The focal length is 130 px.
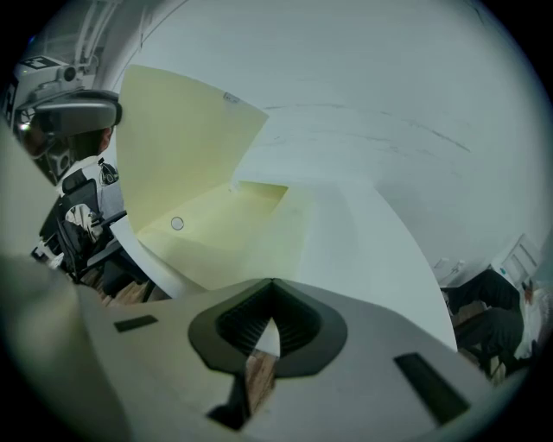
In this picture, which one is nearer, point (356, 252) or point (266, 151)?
point (356, 252)

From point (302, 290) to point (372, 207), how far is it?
39.4 centimetres

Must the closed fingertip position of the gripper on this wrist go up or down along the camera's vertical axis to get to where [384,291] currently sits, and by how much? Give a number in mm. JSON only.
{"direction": "down", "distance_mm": 58}

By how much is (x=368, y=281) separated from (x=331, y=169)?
48.8cm

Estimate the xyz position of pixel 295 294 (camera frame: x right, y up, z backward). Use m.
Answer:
(0.014, -0.052, -0.079)

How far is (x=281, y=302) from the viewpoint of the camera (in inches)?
3.62

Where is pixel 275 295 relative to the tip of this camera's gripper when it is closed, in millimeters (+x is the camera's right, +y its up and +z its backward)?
(7, -12, 8)

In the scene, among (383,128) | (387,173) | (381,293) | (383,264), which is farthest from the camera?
(387,173)

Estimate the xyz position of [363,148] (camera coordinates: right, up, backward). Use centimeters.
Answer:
(35.8, 27.8, -43.5)

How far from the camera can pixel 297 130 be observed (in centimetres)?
48.8

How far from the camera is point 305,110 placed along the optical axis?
43.1 centimetres

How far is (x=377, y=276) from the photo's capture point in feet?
0.550

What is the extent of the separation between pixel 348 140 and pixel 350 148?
0.117ft

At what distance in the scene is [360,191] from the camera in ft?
1.467

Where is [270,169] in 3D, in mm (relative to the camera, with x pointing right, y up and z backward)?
(-21, 236, -623)

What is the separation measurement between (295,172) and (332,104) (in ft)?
1.076

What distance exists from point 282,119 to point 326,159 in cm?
25.1

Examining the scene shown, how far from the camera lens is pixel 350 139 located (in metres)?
0.435

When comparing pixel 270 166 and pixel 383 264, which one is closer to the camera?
pixel 383 264

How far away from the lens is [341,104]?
0.376 metres

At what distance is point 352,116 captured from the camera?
1.262 feet

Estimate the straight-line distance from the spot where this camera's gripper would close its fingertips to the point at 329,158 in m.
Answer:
0.556

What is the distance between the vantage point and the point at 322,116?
0.425m

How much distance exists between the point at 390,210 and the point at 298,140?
1.455ft

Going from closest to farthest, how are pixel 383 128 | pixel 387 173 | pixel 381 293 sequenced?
pixel 381 293
pixel 383 128
pixel 387 173

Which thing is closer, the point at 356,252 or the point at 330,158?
the point at 356,252
